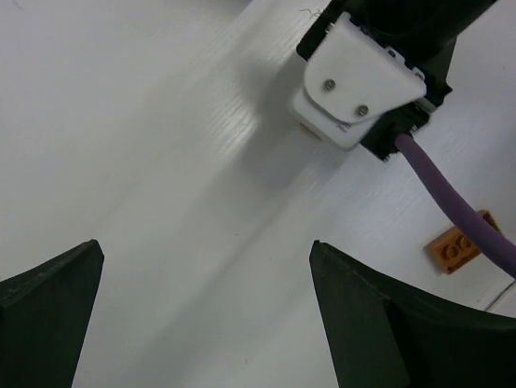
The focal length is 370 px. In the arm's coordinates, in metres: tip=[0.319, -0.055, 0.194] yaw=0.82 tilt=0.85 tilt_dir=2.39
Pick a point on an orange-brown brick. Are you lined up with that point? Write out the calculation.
Orange-brown brick: pixel (453, 250)
Spot straight below the gripper: (213, 222)
Error right in the picture ≈ 0.226 m
Error up in the picture ≈ -0.028 m
Picture right, in the arm's axes = (cos(yaw), sin(yaw)) = (cos(0.82), sin(0.82)) = (0.682, 0.731)
Picture up, in the arm's axes = (-sin(yaw), cos(yaw)) = (-0.731, 0.682)
Move = error right · picture right + error up · picture up = 0.226 · (0.682, 0.731) + (-0.028) · (-0.731, 0.682) = (0.175, 0.146) m
Target = tip + move = (0.319, -0.055) + (0.175, 0.146) = (0.494, 0.091) m
Length of the move = √(0.175² + 0.146²) = 0.228 m
Lined up (within 0.02 m)? 0.228 ≥ 0.02, so no
